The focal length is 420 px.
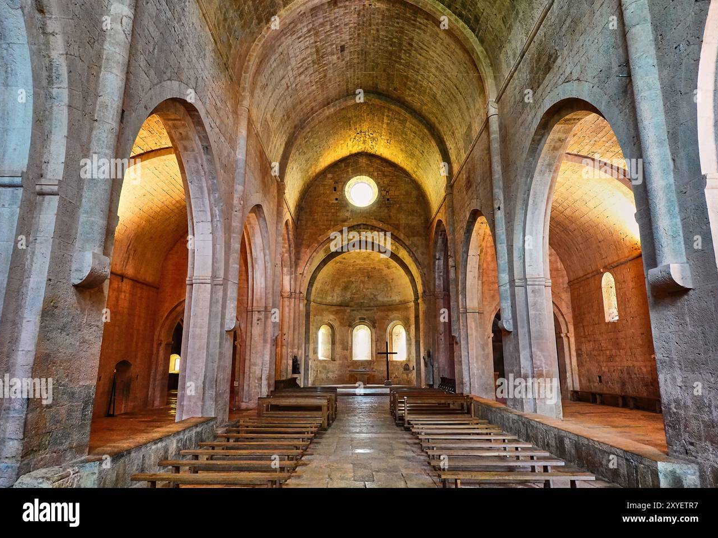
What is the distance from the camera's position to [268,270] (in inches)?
549

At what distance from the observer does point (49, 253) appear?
422 cm

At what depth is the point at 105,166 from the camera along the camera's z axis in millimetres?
4783

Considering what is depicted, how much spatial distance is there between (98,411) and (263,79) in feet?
35.1

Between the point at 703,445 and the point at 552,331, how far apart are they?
4.62 m

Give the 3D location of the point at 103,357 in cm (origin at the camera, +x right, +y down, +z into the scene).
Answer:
(-773, 268, 1288)

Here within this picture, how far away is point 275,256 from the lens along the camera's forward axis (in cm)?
1483

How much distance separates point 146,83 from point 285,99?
324 inches

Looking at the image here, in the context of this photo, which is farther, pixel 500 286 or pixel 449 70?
pixel 449 70

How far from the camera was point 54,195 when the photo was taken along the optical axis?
4.33 metres

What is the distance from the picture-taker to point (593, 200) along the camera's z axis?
13.5 metres

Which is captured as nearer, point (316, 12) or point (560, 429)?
point (560, 429)

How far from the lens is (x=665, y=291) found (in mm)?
4902

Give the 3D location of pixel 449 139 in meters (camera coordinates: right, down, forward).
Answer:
(3.31, -4.71, 15.47)

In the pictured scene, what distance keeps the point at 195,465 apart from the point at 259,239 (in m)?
8.97

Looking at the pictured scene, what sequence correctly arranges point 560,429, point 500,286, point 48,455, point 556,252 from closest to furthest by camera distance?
point 48,455 < point 560,429 < point 500,286 < point 556,252

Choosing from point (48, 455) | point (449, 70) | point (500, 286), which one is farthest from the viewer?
point (449, 70)

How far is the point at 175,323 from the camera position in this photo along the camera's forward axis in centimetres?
1616

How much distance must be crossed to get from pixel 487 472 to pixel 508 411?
521cm

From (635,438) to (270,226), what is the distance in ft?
37.4

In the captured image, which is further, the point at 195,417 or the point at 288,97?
the point at 288,97

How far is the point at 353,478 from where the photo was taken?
5894mm

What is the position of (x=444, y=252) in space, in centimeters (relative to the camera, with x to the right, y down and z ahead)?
(400, -75, 1997)
